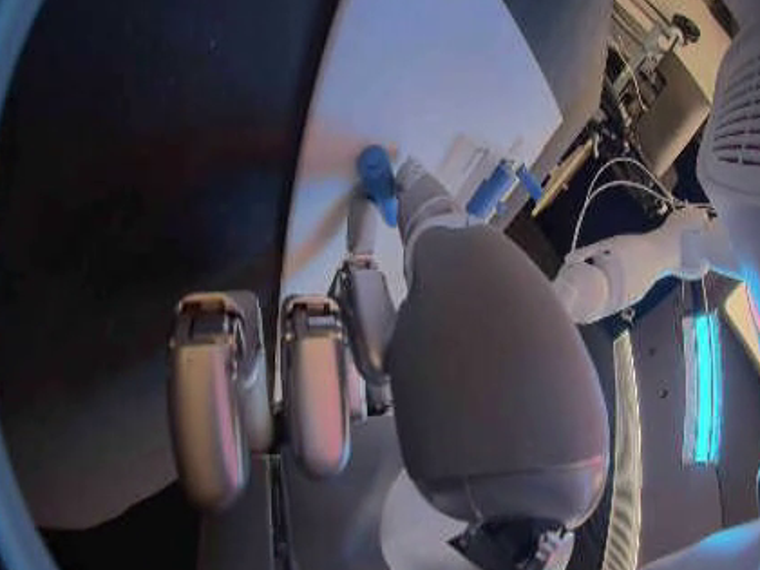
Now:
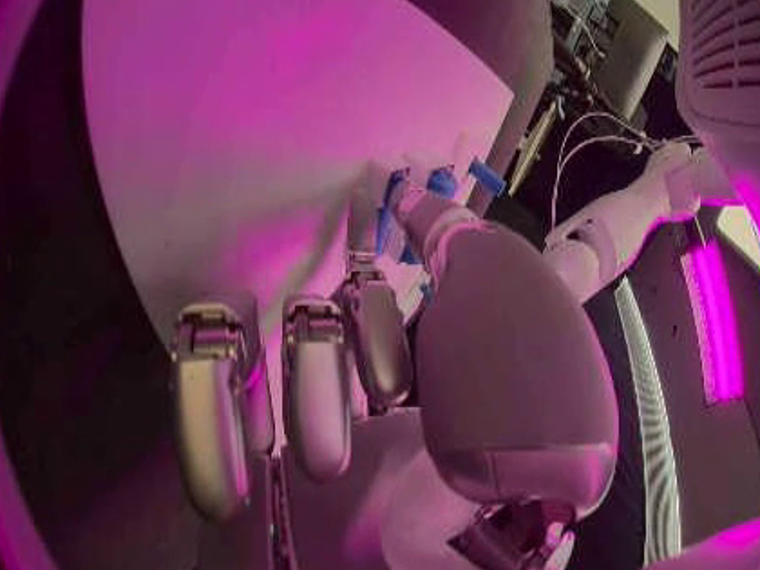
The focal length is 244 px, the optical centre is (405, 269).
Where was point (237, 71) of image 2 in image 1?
[425, 28]
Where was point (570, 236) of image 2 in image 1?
[587, 260]
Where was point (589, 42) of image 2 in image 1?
[634, 92]
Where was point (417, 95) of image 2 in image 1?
[503, 95]
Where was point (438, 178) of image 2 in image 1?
[504, 165]
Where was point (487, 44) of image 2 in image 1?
[555, 72]
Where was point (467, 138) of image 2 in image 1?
[522, 143]
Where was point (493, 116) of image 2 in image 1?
[543, 133]
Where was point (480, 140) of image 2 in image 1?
[530, 149]
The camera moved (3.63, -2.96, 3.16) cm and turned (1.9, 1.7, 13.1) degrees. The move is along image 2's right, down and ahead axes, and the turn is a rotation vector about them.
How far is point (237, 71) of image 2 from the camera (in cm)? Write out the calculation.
Match in image 1: (425, 28)
Lens distortion: too large to triangulate
Depth ≈ 5.1 cm
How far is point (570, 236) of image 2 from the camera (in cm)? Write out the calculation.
Match in image 1: (587, 260)
Lens distortion: too large to triangulate
Depth ≈ 36.3 cm
